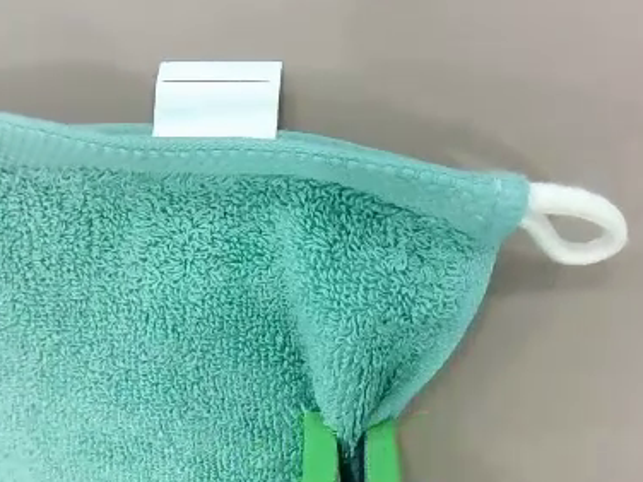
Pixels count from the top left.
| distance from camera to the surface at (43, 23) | 14.9 cm |
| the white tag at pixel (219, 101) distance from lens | 14.3 cm |
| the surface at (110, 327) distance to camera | 14.2 cm |
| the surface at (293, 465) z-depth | 14.2 cm |
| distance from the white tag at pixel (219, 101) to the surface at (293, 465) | 8.9 cm |
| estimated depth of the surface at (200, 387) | 14.2 cm |
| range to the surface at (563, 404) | 15.2 cm |
